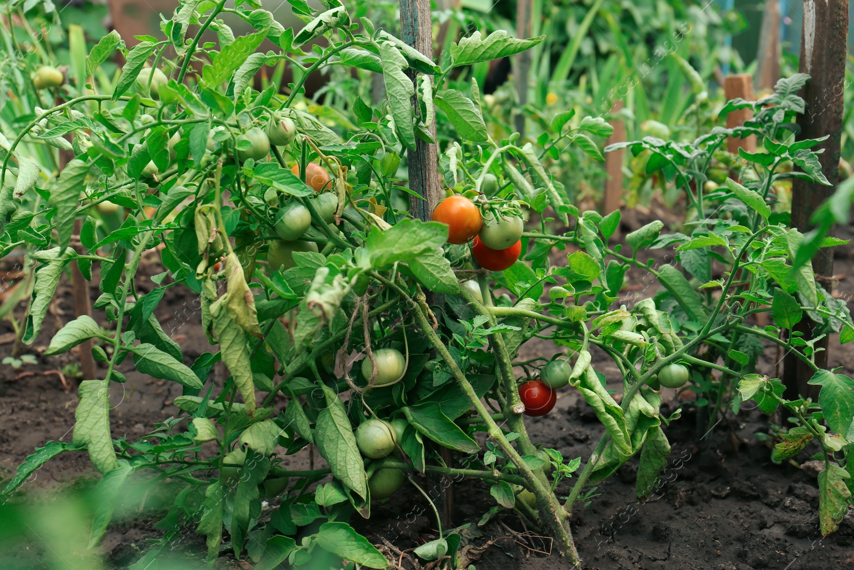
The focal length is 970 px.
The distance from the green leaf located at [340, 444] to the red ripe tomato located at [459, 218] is 27.3 centimeters.
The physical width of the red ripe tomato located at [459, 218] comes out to 5.2 centimeters.
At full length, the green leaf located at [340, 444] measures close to 12.6 centimeters.
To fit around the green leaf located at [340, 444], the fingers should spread 4.2 centimeters.
